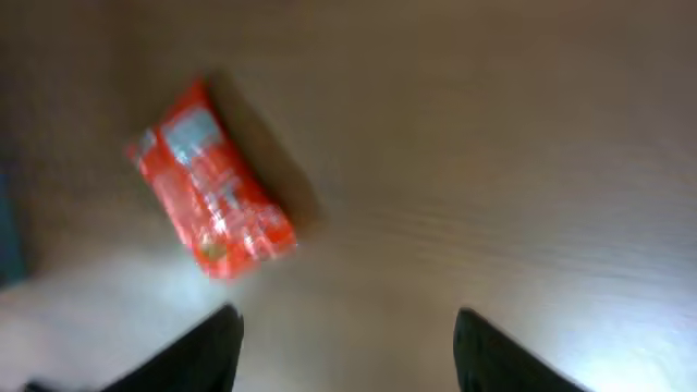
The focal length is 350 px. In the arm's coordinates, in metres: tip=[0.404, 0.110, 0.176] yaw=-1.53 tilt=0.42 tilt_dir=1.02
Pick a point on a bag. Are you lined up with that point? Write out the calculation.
Bag: pixel (233, 228)
Spot straight below the gripper: (432, 195)
Gap right in the picture ≈ -0.160 m
Gap up in the picture ≈ -0.035 m
Picture right, in the arm's axes = (cos(yaw), sin(yaw)) = (cos(-1.53), sin(-1.53)) = (0.041, -0.999)
Picture up, in the arm's axes = (-sin(yaw), cos(yaw)) = (0.999, 0.041)
Move = gap right × picture right + gap up × picture up = -0.160 × (0.041, -0.999) + (-0.035) × (0.999, 0.041) = (-0.042, 0.158) m
New position = tip + move = (0.404, 0.110) + (-0.042, 0.158) = (0.362, 0.268) m
Distance to move = √((-0.042)² + 0.158²) = 0.163 m
Lined up (within 0.02 m)? 0.163 ≥ 0.02, so no
